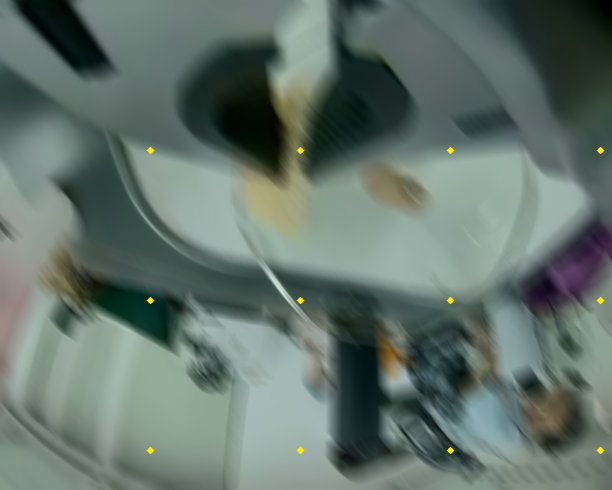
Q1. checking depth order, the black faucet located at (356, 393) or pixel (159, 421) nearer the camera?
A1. That's the black faucet located at (356, 393).

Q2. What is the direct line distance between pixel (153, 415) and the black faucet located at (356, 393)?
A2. ~2.91 m

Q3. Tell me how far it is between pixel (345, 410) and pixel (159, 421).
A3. Around 2.87 m, point to point.

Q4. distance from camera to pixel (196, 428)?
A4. About 1.29 m.

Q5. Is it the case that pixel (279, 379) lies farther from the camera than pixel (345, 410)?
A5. yes

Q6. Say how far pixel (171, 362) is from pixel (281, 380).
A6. My estimate is 1.54 m.

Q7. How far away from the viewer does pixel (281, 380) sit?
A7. Approximately 1.99 m.

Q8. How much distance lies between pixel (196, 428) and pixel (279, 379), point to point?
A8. Around 1.28 m, point to point.

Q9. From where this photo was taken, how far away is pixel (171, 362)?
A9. 1.71 m from the camera.

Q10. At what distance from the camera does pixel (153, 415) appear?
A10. Roughly 1.17 m from the viewpoint.

